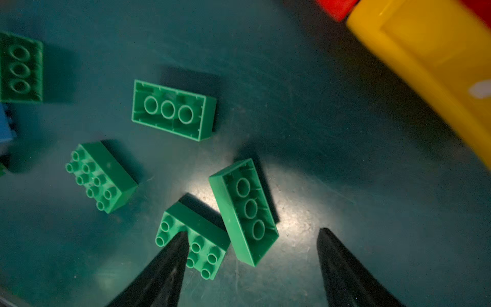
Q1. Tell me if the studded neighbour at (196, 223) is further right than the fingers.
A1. no

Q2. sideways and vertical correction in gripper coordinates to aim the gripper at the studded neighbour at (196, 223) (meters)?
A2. left 0.043 m and down 0.042 m

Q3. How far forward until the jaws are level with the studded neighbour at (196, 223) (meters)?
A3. 0.048 m

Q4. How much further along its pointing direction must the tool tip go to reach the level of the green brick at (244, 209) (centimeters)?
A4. 3.0 cm

